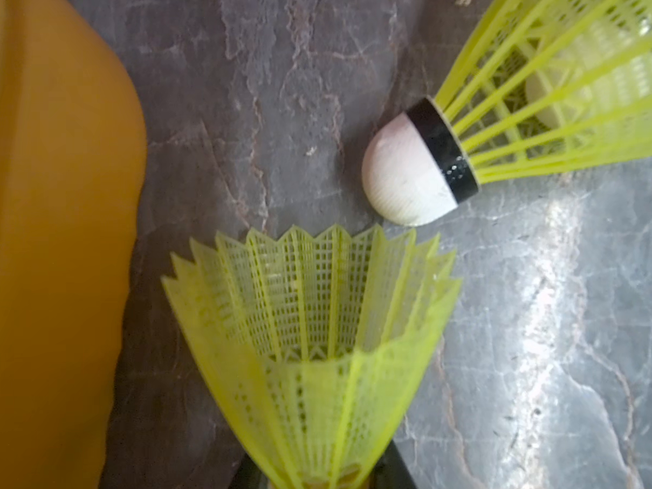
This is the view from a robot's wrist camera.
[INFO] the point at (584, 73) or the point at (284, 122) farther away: the point at (284, 122)
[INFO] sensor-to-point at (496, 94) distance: 78 millimetres
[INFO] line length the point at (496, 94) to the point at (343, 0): 63 millimetres
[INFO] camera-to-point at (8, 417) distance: 63 millimetres
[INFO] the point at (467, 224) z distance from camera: 107 millimetres
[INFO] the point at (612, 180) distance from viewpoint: 105 millimetres
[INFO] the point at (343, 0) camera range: 115 millimetres
